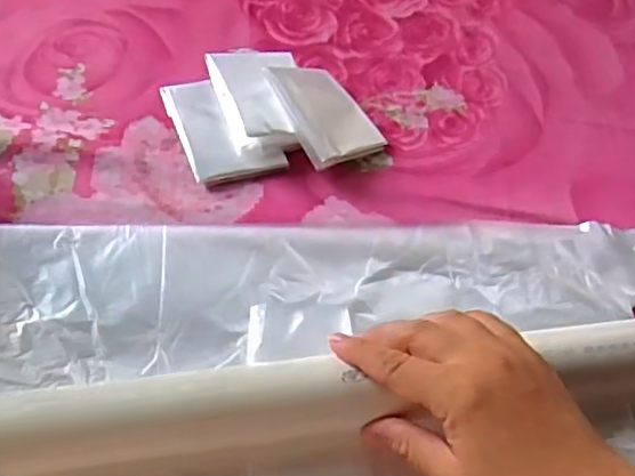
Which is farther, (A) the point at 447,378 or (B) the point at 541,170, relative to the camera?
(B) the point at 541,170

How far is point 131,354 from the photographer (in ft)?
1.194

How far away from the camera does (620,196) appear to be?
0.482 meters

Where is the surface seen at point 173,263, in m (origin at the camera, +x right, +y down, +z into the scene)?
(-0.085, 0.015, 0.395)

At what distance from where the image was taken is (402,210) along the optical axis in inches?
17.67

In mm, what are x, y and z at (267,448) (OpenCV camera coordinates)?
(-25, 108, 342)

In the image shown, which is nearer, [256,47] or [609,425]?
[609,425]

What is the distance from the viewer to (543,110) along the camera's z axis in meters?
0.524

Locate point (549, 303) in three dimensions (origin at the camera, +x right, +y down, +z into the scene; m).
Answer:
(0.141, 0.040, 0.410)

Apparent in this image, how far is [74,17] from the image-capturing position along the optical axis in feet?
1.695

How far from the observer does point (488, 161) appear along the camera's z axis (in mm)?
485

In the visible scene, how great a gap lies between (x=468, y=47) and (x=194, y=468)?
398 millimetres

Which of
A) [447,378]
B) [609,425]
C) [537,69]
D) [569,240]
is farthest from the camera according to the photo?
[537,69]

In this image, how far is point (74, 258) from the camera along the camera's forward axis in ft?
1.281

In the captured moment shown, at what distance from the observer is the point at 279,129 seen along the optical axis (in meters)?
0.452

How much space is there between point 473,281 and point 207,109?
21.3 centimetres

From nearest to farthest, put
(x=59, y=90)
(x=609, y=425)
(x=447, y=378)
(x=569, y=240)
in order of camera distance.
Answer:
(x=447, y=378) < (x=609, y=425) < (x=569, y=240) < (x=59, y=90)

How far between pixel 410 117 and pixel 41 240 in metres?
0.272

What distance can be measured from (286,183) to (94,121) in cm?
14.0

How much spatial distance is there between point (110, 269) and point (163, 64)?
0.601ft

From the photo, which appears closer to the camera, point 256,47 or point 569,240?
point 569,240

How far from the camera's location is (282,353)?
0.363m

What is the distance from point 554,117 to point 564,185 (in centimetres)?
6.8
